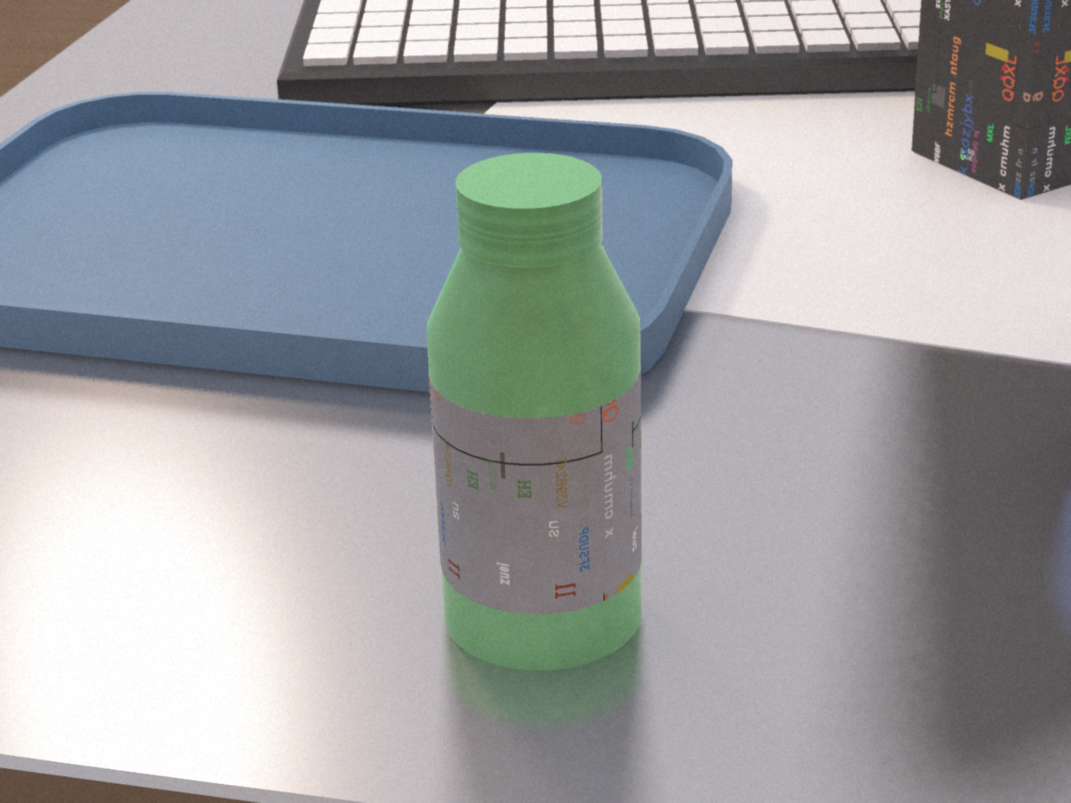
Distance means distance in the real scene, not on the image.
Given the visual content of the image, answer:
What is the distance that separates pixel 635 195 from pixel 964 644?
0.261 m

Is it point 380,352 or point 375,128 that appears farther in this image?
point 375,128

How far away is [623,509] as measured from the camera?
0.435 metres

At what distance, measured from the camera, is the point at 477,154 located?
70.7cm

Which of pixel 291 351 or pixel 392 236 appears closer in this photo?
pixel 291 351

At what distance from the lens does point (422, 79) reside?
755 millimetres

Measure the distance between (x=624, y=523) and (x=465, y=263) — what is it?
68 millimetres

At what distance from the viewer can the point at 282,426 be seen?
54.5cm

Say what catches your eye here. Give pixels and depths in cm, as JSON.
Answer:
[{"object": "tray", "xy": [305, 228], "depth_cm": 65.4}]

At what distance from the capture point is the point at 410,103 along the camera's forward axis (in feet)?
2.498

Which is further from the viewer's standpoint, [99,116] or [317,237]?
[99,116]

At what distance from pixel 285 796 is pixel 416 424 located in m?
0.155

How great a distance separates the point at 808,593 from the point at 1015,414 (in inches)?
4.15

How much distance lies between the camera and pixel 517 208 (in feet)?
1.313

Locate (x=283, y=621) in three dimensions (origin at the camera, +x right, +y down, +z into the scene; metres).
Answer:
(-0.058, 0.051, 0.464)

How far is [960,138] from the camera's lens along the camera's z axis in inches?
26.81

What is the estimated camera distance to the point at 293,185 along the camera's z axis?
0.687 metres

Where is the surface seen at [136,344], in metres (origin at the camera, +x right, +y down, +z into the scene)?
(-0.114, -0.016, 0.578)
